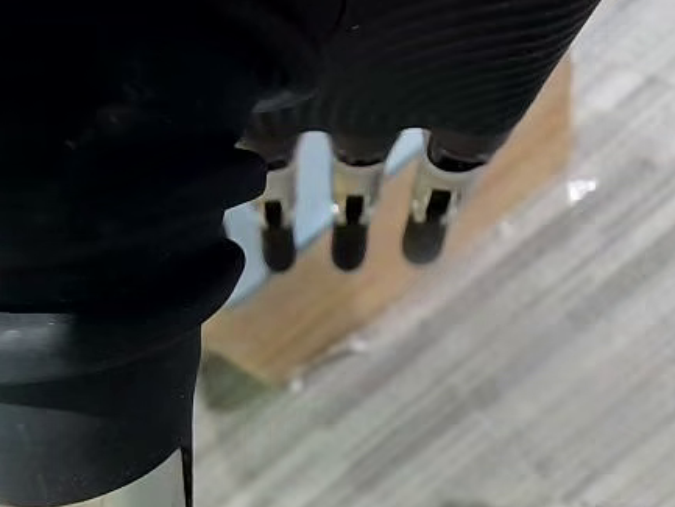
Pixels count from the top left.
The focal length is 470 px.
Which object has the greater depth, the floor at pixel (607, 347) or the spot at (161, 400)?

The floor at pixel (607, 347)

Which object has the greater depth, the spot at (181, 423) or the spot at (502, 364)?

The spot at (502, 364)

Which object has the greater depth, the spot at (451, 272) or the spot at (452, 401)?

The spot at (451, 272)

Checking: how far is the spot at (440, 481) from my camera right now?

53.0cm

What's the depth of the spot at (613, 501) in this frame?

47.5cm

